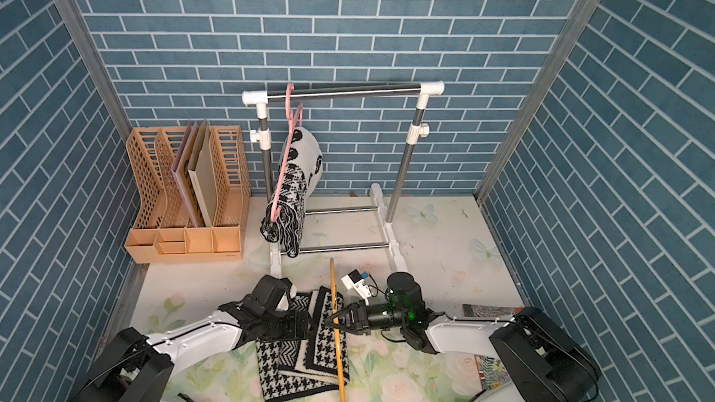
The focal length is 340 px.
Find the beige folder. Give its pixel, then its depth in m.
(202, 179), 0.898 m
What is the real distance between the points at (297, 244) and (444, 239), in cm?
52.9
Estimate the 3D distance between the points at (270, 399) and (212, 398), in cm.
14.2
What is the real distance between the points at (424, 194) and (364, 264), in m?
0.411
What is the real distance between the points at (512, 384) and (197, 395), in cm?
66.3
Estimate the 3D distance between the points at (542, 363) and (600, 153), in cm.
57.5
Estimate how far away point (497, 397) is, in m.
0.571
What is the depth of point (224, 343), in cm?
58.8
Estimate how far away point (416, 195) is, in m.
1.276
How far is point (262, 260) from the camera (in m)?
1.064
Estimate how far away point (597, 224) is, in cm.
77.7
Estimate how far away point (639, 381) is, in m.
0.679
